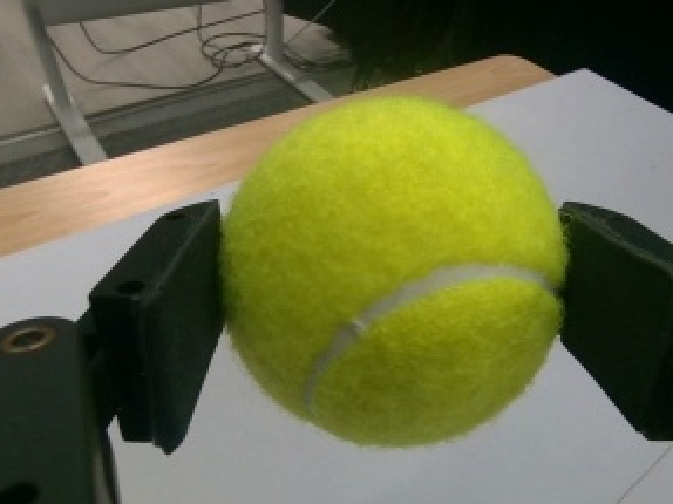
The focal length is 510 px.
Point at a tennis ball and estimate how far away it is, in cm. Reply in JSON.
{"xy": [395, 252], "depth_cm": 6.6}
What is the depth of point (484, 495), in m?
0.23
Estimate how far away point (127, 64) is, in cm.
192.5
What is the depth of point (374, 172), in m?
0.07
